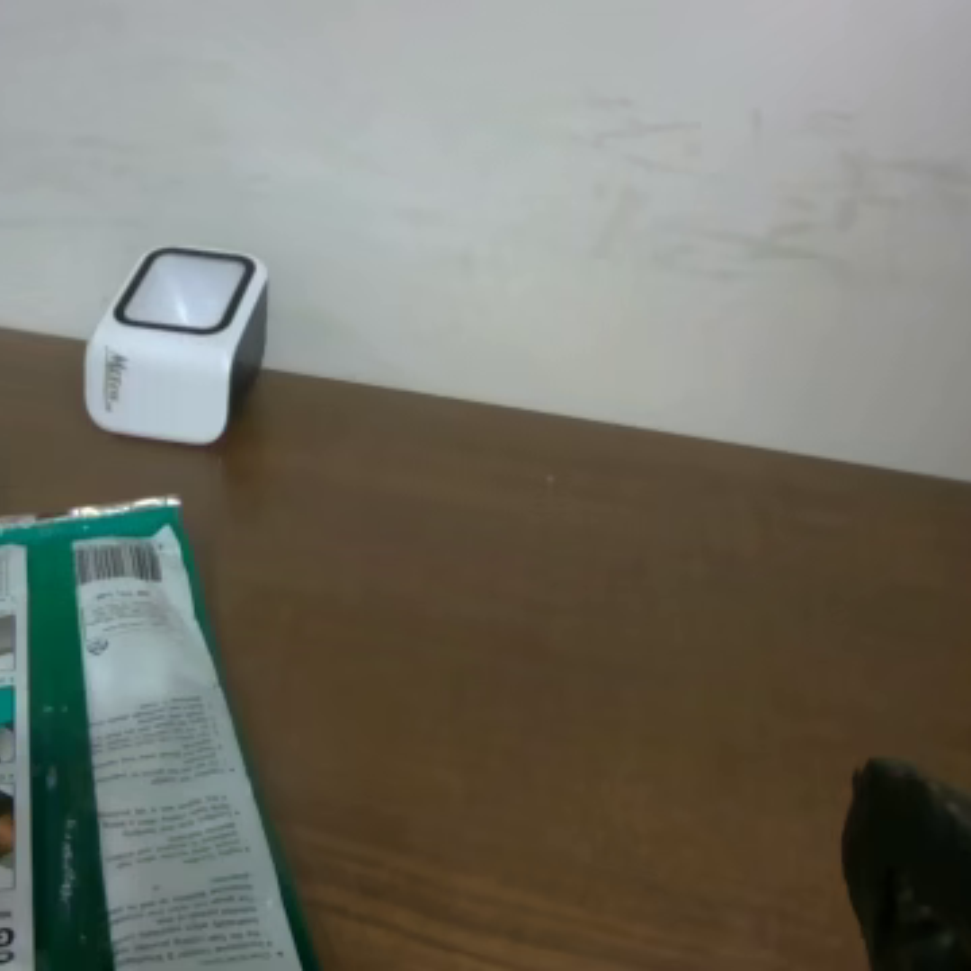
<question>After a vertical flip of this frame, where would the teal packet located at 36,656 appear: right or left?</question>
<answer>Left</answer>
<question>In a left-right mirrored copy of this photo, which side shows the barcode located at 109,562, left or right?</question>
<answer>Right</answer>
<question>For the longest reach from an image edge to the teal packet located at 36,656, should the arm enter from the right or left edge?</question>
<answer>Right</answer>
